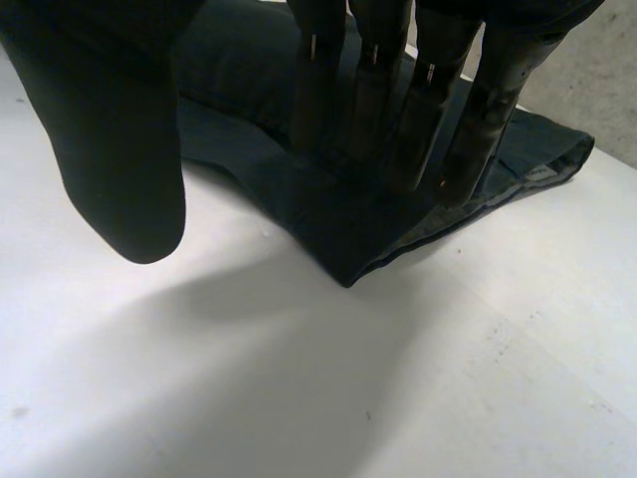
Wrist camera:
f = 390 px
> Compare the depth of the spot at (557, 356) and the bare table at (298, 378); which is closer to the camera? Format: JSON
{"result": "bare table at (298, 378)"}
> Which lies at the greater depth: the spot at (589, 389) or the spot at (121, 296)? Format: JSON
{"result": "spot at (589, 389)"}
> Is it the spot at (584, 168) or the spot at (213, 273) that's closer to the camera? Format: JSON
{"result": "spot at (213, 273)"}
> Which has the larger depth value, the spot at (397, 325) or the spot at (553, 279)? Format: JSON
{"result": "spot at (553, 279)"}
> how far between the bare table at (298, 378) and the spot at (584, 168)
Answer in cm. Format: JSON
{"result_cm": 47.6}
> How far does the spot at (557, 356) sit from the spot at (553, 279)? Answer in cm. Format: JSON
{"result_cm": 6.7}
